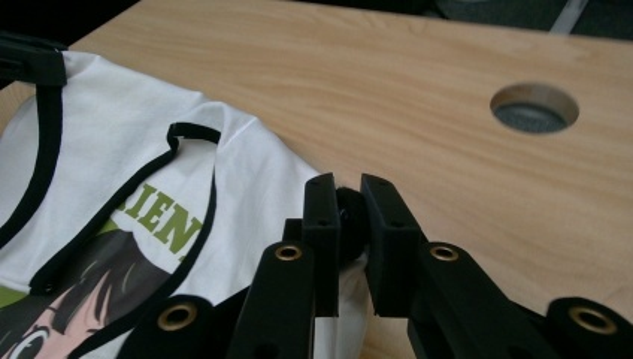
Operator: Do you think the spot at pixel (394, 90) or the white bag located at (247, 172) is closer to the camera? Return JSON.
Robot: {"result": "white bag located at (247, 172)"}
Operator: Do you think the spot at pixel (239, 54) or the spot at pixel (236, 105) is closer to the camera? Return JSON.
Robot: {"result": "spot at pixel (236, 105)"}
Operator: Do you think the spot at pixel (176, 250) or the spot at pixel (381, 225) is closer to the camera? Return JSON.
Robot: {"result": "spot at pixel (381, 225)"}
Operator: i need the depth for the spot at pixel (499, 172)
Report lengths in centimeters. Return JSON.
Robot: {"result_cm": 18.7}
